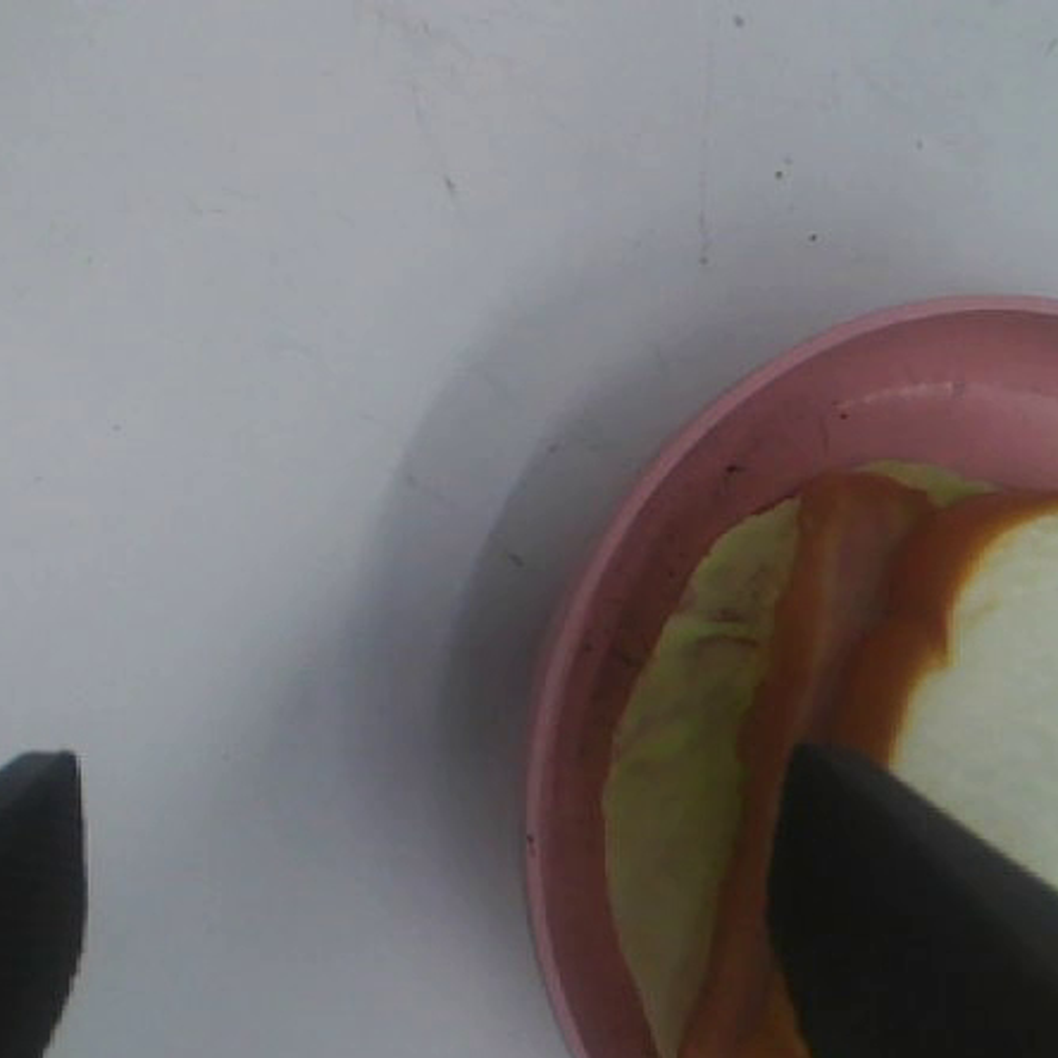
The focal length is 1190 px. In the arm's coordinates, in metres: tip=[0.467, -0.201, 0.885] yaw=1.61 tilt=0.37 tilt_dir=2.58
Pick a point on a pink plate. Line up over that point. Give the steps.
Pink plate: pixel (1011, 391)
Going straight down, the gripper lands at: (282, 636)
Error right in the picture ≈ 0.155 m
Error up in the picture ≈ 0.052 m
Picture right, in the arm's axes = (cos(yaw), sin(yaw)) = (cos(1.61), sin(1.61)) = (-0.039, 0.999)
Picture up, in the arm's axes = (-sin(yaw), cos(yaw)) = (-0.999, -0.039)
Move = error right * picture right + error up * picture up = 0.155 * (-0.039, 0.999) + 0.052 * (-0.999, -0.039) = (-0.058, 0.153) m
Goal = tip + move = (0.467, -0.201) + (-0.058, 0.153) = (0.409, -0.048) m
Length of the move = sqrt((-0.058)^2 + 0.153^2) = 0.164 m
Lined up before the move (within 0.02 m)? 0.164 >= 0.02, so no
